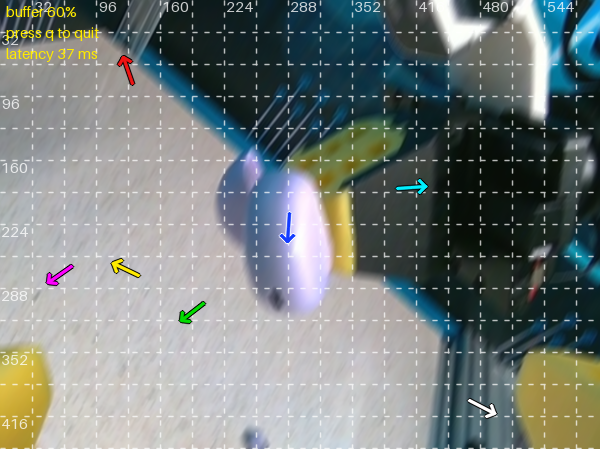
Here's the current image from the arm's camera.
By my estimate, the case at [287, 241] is 0.137 metres from the camera.
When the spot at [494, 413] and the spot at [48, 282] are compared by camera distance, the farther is the spot at [494, 413].
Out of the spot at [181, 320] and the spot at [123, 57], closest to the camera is the spot at [181, 320].
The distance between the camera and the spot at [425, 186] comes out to 0.173 metres.
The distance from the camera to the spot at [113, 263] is 0.466 metres.
